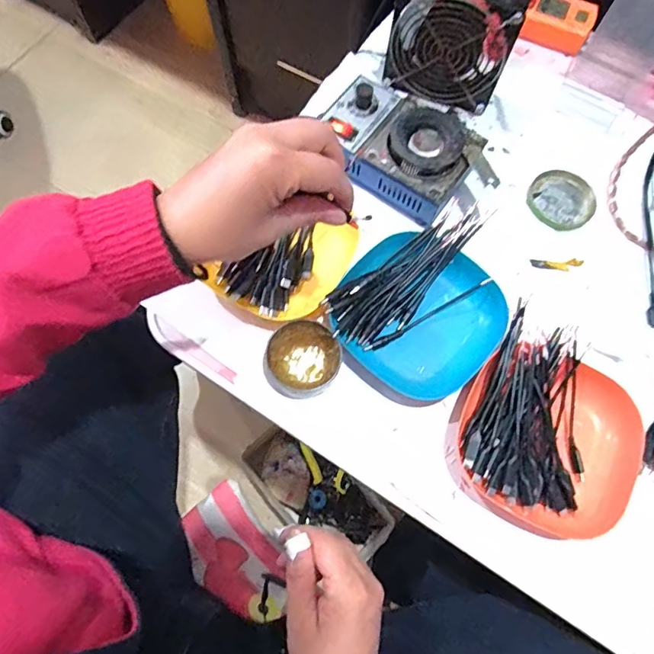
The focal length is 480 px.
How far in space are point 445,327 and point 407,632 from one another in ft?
0.964

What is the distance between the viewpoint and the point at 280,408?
0.423m

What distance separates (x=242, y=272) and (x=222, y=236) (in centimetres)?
15.9

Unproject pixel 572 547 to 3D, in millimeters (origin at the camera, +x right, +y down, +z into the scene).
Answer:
(197, 177, 386)

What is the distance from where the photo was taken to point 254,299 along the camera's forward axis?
44.1cm

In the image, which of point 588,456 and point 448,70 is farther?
point 448,70

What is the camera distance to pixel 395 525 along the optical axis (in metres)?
0.769

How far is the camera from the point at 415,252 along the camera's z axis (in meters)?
0.439

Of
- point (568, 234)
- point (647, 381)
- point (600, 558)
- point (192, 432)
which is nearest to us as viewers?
point (600, 558)

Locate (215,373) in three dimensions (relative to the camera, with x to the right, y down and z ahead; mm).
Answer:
(-98, 41, 421)

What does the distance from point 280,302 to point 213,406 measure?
56.6 cm

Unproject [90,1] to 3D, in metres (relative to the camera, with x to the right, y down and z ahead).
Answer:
(-0.589, -0.810, 1.199)

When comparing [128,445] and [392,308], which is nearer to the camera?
[392,308]

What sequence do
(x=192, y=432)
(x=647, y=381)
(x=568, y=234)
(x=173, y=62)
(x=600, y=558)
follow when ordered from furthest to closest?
1. (x=173, y=62)
2. (x=192, y=432)
3. (x=568, y=234)
4. (x=647, y=381)
5. (x=600, y=558)

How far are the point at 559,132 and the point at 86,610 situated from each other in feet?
1.966

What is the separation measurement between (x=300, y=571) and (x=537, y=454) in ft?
0.681

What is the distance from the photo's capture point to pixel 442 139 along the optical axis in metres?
0.450

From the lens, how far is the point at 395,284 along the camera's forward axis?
436mm

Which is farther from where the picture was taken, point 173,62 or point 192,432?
point 173,62

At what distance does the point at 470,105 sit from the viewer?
526 mm

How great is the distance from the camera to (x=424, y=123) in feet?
1.482

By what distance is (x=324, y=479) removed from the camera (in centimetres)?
85.4

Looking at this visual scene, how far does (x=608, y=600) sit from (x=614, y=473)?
0.096m
